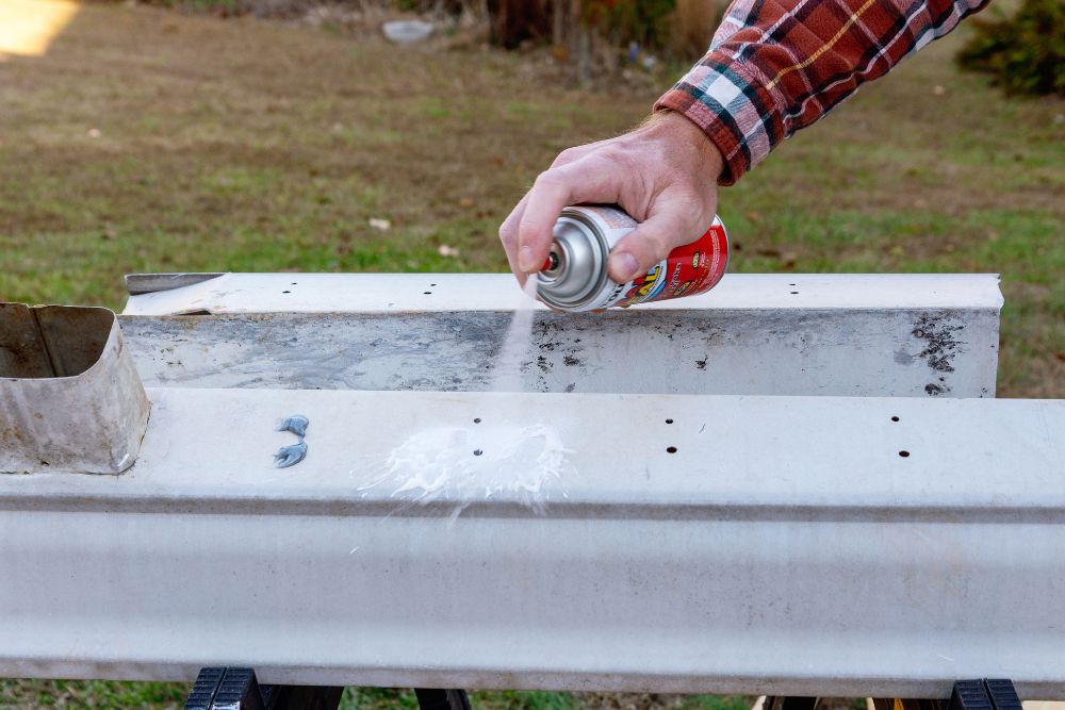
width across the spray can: 70 millimetres
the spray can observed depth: 1045 millimetres
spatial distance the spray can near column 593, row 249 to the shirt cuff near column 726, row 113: 191 millimetres
